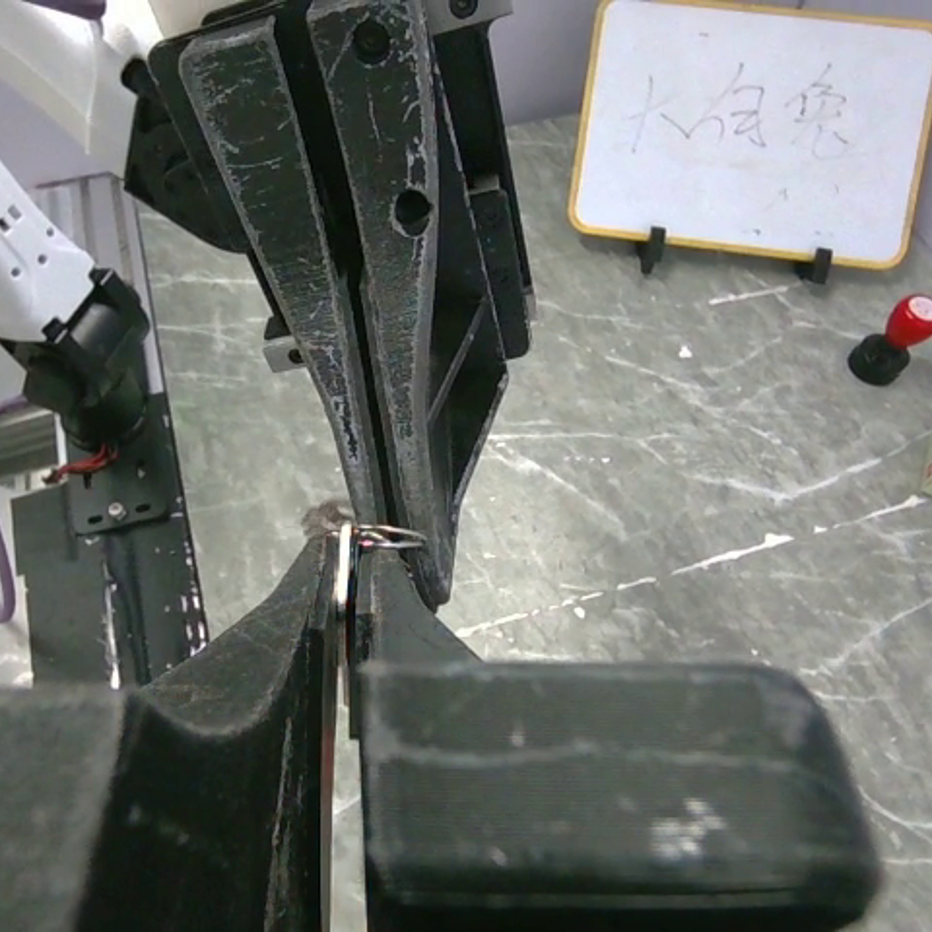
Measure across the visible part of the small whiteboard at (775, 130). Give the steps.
Actual span ≈ 29.8 cm
Edges: (585, 108), (925, 148)
Span in pixels = √((925 − 585)² + (148 − 108)²) = 342 px
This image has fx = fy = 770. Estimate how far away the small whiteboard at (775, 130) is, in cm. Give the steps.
Distance = focal length × actual span / span in pixels = 770 × 29.8 / 342 = 67.1 cm
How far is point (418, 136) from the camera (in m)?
0.150
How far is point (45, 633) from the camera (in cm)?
52.3
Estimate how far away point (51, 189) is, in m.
0.748
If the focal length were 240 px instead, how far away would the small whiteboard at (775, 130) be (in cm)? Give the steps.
Distance = focal length × actual span / span in pixels = 240 × 29.8 / 342 = 20.9 cm
